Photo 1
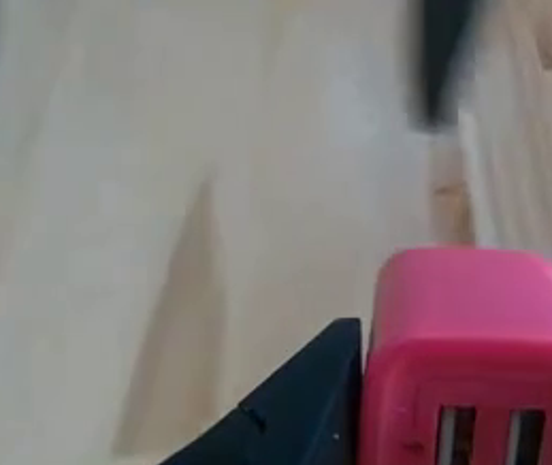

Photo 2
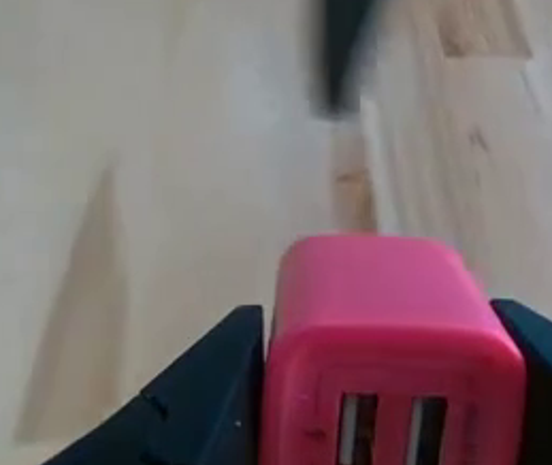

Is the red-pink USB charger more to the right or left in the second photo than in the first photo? left
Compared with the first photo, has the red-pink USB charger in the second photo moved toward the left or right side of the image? left
